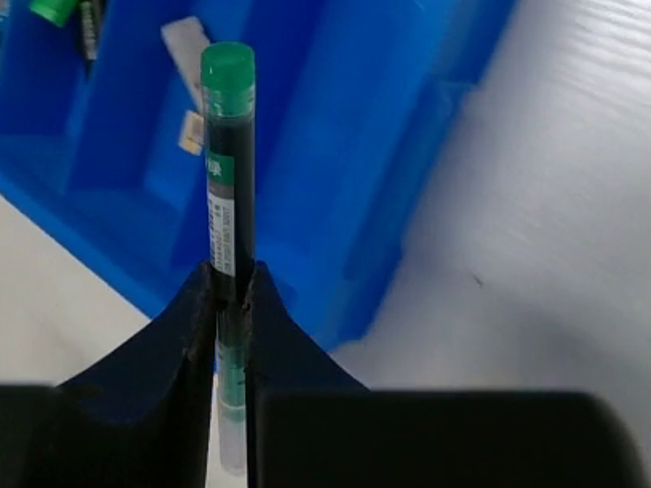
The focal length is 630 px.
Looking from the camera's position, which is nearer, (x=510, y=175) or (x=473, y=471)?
(x=473, y=471)

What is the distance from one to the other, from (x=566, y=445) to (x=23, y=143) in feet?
1.291

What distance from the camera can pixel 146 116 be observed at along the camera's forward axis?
1.147ft

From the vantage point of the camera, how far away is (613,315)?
26.1 centimetres

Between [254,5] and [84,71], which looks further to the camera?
[84,71]

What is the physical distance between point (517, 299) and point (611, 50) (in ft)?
0.348

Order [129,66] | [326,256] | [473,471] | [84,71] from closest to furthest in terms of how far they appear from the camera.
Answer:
[473,471]
[326,256]
[129,66]
[84,71]

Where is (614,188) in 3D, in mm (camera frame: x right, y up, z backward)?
(111, 22, -253)

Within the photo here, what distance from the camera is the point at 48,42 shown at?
363 millimetres

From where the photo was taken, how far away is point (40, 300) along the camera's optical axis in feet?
1.499

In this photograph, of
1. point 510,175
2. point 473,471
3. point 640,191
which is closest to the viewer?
point 473,471

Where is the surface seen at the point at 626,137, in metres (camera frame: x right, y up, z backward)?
(0.114, 0.041, -0.248)

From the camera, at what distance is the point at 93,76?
12.13 inches

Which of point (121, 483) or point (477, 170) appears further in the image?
point (477, 170)

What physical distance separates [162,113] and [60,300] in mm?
176

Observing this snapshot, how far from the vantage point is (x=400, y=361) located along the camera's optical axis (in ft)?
1.021

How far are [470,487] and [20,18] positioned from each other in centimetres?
38.7

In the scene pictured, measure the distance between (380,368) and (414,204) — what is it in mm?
84

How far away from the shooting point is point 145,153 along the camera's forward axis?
36.4cm

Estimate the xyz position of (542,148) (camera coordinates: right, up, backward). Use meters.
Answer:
(0.088, 0.039, -0.264)

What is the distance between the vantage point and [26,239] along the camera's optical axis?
1.500ft

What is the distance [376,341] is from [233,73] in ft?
0.751

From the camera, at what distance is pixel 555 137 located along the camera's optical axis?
26.1 centimetres
